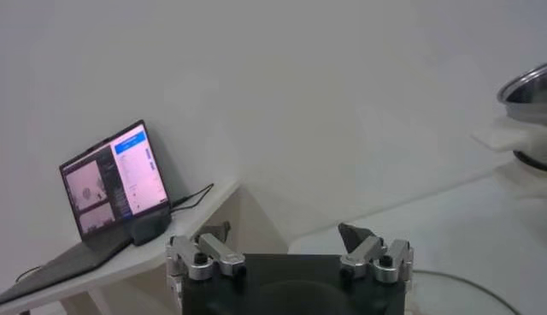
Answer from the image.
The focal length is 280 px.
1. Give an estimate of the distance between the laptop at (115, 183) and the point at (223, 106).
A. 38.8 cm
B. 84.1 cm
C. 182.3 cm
A.
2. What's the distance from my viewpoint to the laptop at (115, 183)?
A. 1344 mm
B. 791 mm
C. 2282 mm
B.
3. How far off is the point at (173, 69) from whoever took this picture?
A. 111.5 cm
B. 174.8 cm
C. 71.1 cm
C.
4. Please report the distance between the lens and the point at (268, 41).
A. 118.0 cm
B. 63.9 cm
B.
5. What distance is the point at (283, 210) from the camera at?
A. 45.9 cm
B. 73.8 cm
B.
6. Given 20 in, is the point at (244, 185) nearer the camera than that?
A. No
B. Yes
A.
